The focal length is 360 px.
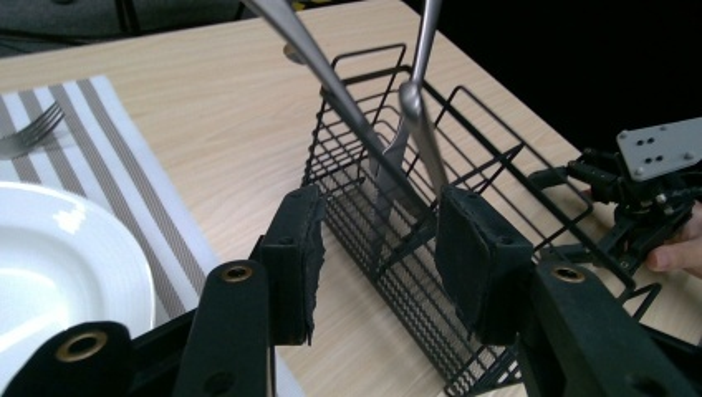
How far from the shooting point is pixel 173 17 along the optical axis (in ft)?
4.63

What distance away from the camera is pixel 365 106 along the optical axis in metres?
0.43

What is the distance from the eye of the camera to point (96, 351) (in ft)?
0.18

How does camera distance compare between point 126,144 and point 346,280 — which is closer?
point 346,280

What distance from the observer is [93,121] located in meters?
0.33

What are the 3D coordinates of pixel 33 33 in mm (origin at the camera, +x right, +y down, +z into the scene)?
(-1064, -554, 1199)

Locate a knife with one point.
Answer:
(396, 162)

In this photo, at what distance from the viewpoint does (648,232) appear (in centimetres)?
31.3

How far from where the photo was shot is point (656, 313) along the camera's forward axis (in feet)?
1.17

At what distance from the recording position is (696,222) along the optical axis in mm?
322

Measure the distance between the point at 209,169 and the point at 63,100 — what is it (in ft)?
0.50

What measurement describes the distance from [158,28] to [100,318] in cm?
146.0

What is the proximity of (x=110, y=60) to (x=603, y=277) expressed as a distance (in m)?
0.55

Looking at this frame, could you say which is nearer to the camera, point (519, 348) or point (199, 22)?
point (519, 348)

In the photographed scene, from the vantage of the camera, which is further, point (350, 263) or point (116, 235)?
point (350, 263)

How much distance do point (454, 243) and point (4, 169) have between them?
13.97 inches

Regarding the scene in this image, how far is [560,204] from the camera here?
41.3cm

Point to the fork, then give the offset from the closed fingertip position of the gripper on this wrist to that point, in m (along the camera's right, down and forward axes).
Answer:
(30,131), offset (-0.275, -0.063, 0.182)

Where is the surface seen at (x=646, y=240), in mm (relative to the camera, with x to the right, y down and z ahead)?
(256, 36, 309)
